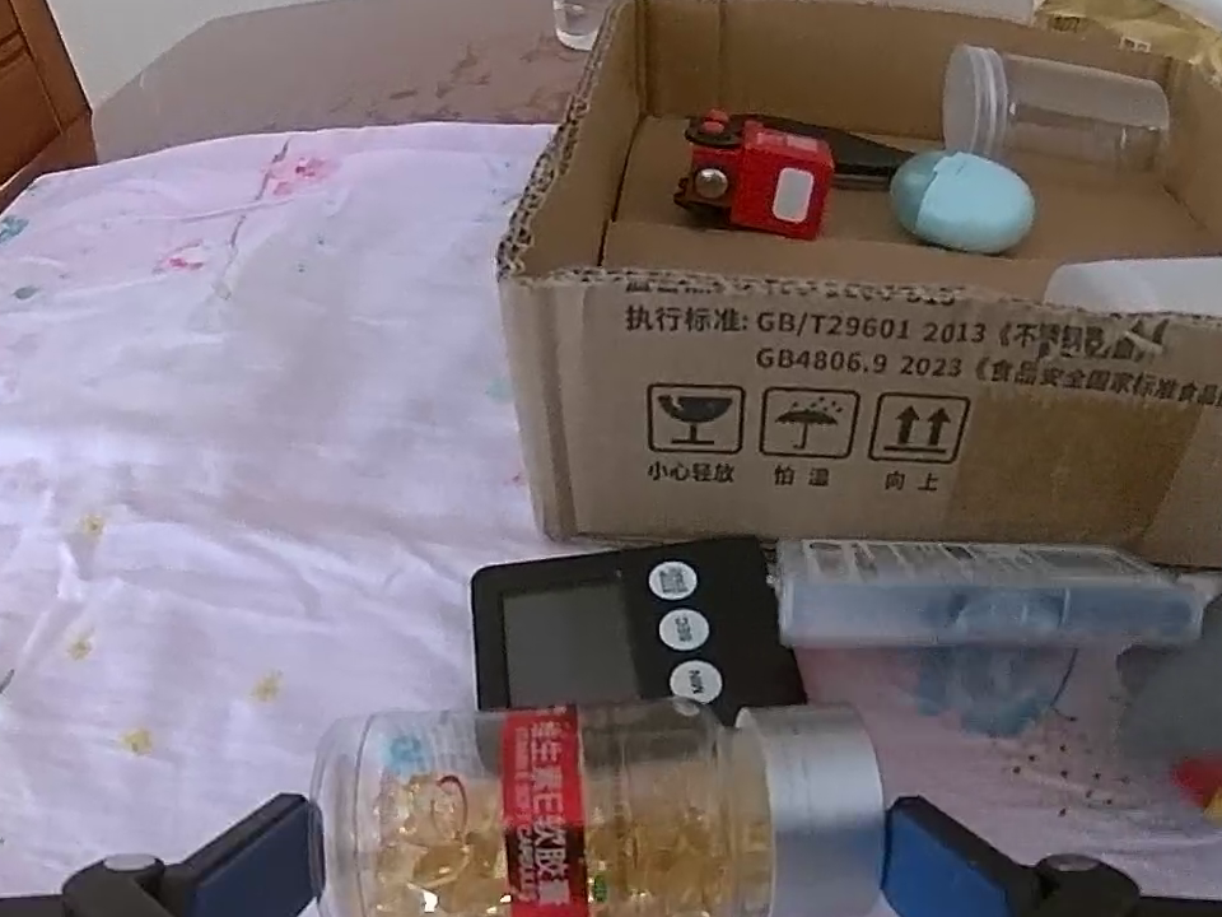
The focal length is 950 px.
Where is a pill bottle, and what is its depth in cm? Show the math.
Position in the image: (573, 833)
Endpoints: (317, 847), (883, 822)
Span in the image = sqrt((883 - 317)**2 + (847 - 822)**2) = 567 px
Real span ~ 8.3 cm
Distance = focal length * real span / span in the image = 950 * 8.3 / 567 = 13.9 cm
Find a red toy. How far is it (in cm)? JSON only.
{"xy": [764, 178], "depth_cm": 27.6}
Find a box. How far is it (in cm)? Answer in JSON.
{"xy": [863, 380], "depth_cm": 18.3}
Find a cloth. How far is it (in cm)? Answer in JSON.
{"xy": [169, 489], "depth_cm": 24.5}
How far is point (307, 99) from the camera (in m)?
0.445
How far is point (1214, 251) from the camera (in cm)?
30.3
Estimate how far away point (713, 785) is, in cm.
13.6
